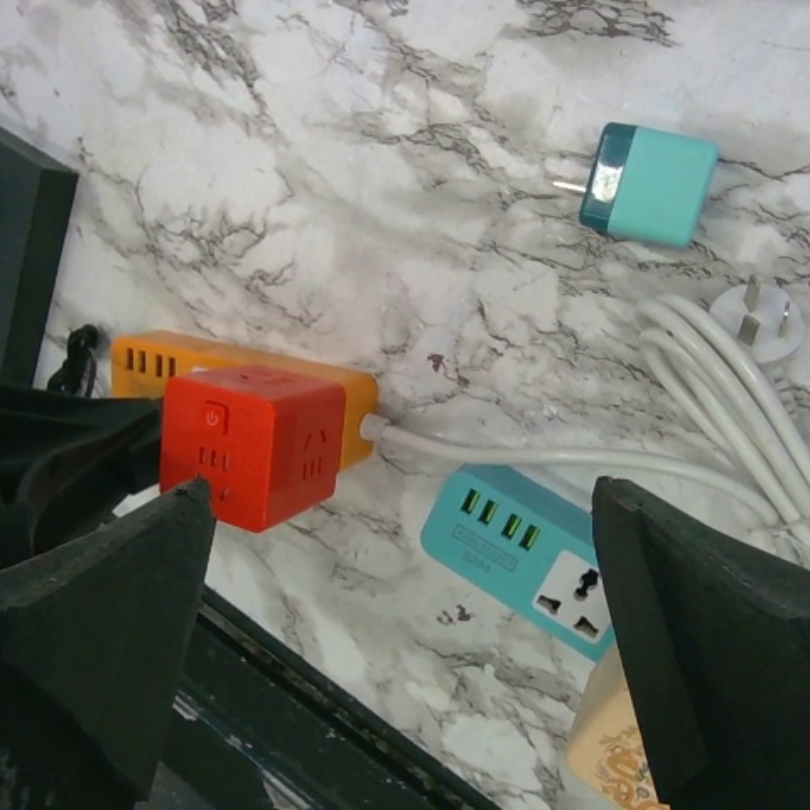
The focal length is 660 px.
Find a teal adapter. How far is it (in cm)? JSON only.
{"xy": [652, 183], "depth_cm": 25.5}
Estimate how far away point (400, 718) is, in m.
0.386
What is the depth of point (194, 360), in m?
0.358
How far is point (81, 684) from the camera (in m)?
0.093
